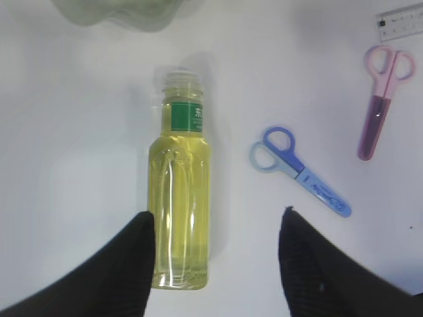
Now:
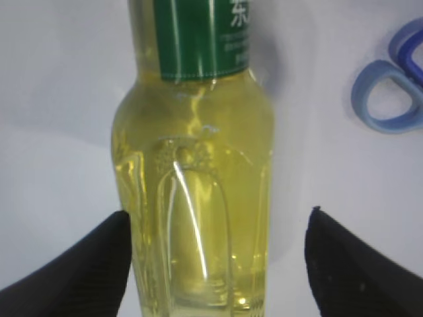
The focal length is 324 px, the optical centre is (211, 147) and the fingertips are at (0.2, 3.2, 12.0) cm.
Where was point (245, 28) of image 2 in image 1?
[200, 118]
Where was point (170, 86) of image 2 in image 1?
[173, 133]
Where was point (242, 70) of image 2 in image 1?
[199, 131]
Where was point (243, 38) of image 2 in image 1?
[199, 121]
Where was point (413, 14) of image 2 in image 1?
[268, 124]
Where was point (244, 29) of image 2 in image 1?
[200, 118]
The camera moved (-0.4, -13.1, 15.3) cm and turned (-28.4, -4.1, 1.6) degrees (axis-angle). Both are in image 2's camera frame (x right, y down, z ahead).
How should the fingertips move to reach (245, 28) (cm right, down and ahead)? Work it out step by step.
In image 1: (200, 118)
Lens distortion: small
With the camera's turn undone = (200, 118) rotated by (28.4, 4.1, -1.6) degrees = (220, -68)
Parallax in y = -68 − 28 = -96 px
Pixels from centre = -68 − 147 = -215 px
Depth = (focal length × move down − pixels from centre × move ahead) ÷ parallax = (324 × (-13.1) − (-215) × 15.3) ÷ (-96) = (-4244.4 − (-3289.5)) ÷ (-96) = -954.9 ÷ (-96) = 9.9 cm
Right of the camera = (x − centre x) × depth ÷ focal length = (245 − 211) × 9.9 ÷ 324 = 1.0 cm
Down from the camera = (y − centre y) × depth ÷ focal length = (28 − 147) × 9.9 ÷ 324 = -3.6 cm
Offset = (right, down, depth) − fingertips = (1.0, -3.6, 9.9) − (0.2, 3.2, 12.0) = (0.8, -6.8, -2.1) cm
Would the fingertips close on that exact spot? no
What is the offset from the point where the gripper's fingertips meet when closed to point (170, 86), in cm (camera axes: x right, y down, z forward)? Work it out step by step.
In image 1: (173, 133)
Lens distortion: small
With the camera's turn undone = (173, 133) rotated by (28.4, 4.1, -1.6) degrees = (190, -45)
Parallax in y = -45 − 86 = -131 px
Pixels from centre = -45 − 147 = -192 px
Depth = (focal length × move down − pixels from centre × move ahead) ÷ parallax = (324 × (-13.1) − (-192) × 15.3) ÷ (-131) = (-4244.4 − (-2937.6)) ÷ (-131) = -1306.8 ÷ (-131) = 10.0 cm
Right of the camera = (x − centre x) × depth ÷ focal length = (170 − 211) × 10.0 ÷ 324 = -1.3 cm
Down from the camera = (y − centre y) × depth ÷ focal length = (86 − 147) × 10.0 ÷ 324 = -1.9 cm
Offset = (right, down, depth) − fingertips = (-1.3, -1.9, 10.0) − (0.2, 3.2, 12.0) = (-1.5, -5.1, -2.0) cm
Would the fingertips close on that exact spot? no
